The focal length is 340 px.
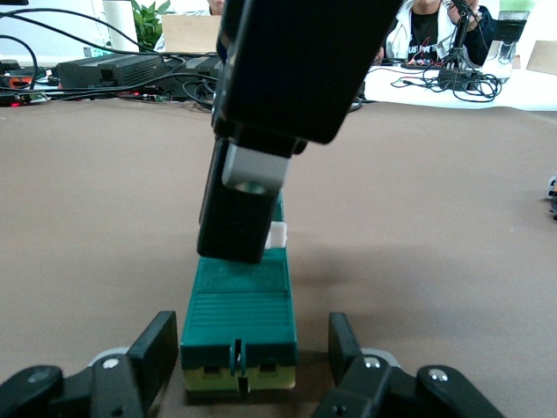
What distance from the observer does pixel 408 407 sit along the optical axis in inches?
3.98

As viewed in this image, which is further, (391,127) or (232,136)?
(391,127)

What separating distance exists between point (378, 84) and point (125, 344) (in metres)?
0.83

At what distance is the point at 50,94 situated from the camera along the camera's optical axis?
588mm

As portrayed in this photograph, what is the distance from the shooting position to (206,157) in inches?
14.49

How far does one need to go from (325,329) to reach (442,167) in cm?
25.8

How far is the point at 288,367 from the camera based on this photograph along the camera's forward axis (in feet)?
0.43

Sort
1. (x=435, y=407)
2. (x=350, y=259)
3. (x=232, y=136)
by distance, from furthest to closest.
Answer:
(x=350, y=259) → (x=232, y=136) → (x=435, y=407)

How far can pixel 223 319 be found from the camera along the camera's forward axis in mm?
134

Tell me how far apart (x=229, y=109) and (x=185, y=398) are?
0.369 ft

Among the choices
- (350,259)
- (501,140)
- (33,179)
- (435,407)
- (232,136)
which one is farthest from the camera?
(501,140)

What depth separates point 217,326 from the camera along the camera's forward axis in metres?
0.13

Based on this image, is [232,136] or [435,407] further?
[232,136]

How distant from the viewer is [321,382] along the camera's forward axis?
14.1cm

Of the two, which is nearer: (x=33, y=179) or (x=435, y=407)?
(x=435, y=407)

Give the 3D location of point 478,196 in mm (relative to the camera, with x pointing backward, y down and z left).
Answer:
(-296, -11, -175)

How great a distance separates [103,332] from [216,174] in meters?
0.10

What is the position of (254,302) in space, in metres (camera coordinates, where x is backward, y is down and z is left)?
(-0.141, 0.039, 0.010)

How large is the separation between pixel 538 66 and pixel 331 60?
1.44m

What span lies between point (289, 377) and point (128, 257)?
13.3 centimetres

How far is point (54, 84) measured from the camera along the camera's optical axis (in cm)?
75.9

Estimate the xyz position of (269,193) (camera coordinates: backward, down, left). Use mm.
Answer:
(-135, -6, 3)

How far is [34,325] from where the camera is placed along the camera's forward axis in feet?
0.55
